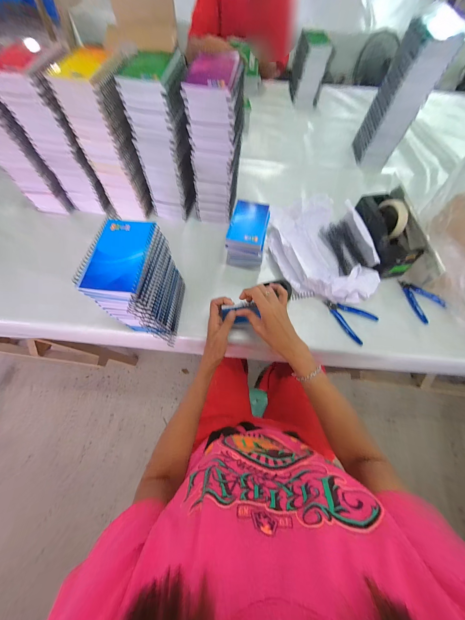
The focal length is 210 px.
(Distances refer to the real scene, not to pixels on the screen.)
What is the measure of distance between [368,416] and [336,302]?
3.076ft

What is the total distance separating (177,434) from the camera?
38.6cm

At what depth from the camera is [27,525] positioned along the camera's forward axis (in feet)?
2.750

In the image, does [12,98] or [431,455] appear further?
[431,455]

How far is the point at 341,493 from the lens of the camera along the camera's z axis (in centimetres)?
24.4

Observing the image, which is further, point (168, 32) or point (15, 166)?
point (168, 32)

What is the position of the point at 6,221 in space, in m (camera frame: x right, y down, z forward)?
(-0.639, -0.251, 0.606)

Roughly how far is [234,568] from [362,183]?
0.935 metres

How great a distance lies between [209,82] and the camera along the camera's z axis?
35.7cm

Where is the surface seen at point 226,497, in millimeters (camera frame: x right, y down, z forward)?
(-6, 206, 234)

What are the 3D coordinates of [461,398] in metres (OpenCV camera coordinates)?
(1.079, 0.419, 1.010)

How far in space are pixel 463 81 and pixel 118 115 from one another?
2339 millimetres

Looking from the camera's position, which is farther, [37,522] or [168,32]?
[168,32]

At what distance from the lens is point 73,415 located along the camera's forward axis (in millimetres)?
1041

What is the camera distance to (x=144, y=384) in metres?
1.160

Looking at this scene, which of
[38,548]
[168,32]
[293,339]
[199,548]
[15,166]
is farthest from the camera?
[168,32]

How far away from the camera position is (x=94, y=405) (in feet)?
3.481

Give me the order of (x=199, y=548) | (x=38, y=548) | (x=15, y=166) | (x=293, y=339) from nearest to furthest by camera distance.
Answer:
(x=199, y=548) → (x=293, y=339) → (x=15, y=166) → (x=38, y=548)

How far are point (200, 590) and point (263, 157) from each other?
0.988m

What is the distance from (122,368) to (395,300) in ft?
4.037

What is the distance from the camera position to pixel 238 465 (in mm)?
278

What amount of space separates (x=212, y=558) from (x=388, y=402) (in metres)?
1.212

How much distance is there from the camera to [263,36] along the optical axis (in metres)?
0.883
